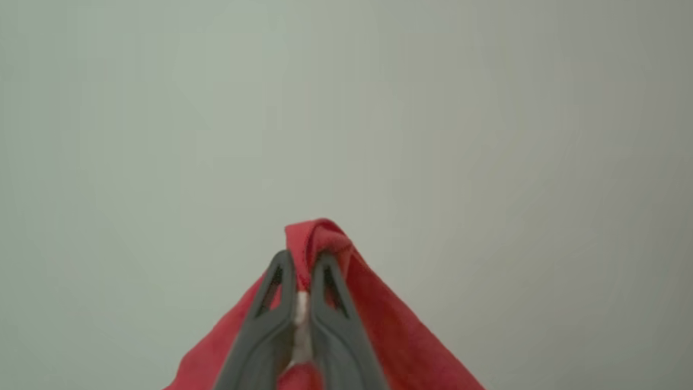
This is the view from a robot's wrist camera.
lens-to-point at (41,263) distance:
50 cm
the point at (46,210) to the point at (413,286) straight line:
51 cm
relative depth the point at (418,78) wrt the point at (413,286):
-8 cm
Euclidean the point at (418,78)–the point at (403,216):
16 cm
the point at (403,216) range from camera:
46 cm
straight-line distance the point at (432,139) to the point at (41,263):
57 cm
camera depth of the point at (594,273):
42 cm
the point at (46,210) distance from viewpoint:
48 cm
